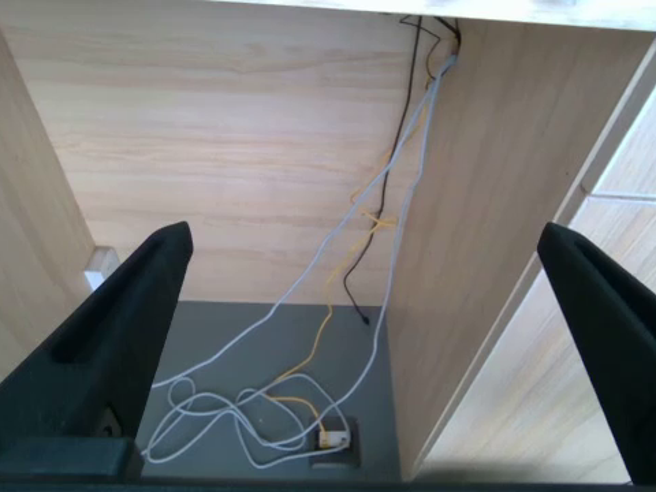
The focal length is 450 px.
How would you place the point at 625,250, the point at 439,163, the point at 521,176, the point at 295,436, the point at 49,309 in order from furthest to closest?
the point at 295,436
the point at 49,309
the point at 439,163
the point at 521,176
the point at 625,250

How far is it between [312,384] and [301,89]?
2.167 ft

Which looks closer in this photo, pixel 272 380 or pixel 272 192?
pixel 272 192

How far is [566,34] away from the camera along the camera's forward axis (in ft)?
1.386

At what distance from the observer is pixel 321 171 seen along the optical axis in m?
0.944

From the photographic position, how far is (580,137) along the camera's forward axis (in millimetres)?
390

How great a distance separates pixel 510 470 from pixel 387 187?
579 mm

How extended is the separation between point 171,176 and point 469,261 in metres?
0.628

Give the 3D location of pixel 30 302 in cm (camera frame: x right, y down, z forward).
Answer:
(-53.8, 10.4, 85.6)

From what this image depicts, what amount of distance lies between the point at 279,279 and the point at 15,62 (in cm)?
67.9

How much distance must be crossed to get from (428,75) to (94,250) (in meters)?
0.807

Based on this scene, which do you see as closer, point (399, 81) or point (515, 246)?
point (515, 246)

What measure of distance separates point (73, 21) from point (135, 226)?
43.8 centimetres

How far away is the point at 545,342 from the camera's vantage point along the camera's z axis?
521mm

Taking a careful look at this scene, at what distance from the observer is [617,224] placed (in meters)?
0.387

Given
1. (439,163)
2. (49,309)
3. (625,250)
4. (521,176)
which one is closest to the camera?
(625,250)

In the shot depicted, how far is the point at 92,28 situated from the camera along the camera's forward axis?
2.493 ft

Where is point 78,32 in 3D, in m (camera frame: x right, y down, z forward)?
(-0.397, -0.341, 0.764)

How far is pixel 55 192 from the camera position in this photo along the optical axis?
0.921 meters

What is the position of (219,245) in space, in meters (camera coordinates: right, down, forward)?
(-0.252, 0.004, 1.098)

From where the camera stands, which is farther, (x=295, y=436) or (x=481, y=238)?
(x=295, y=436)

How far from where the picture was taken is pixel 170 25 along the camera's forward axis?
2.475ft

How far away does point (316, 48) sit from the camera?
774 millimetres
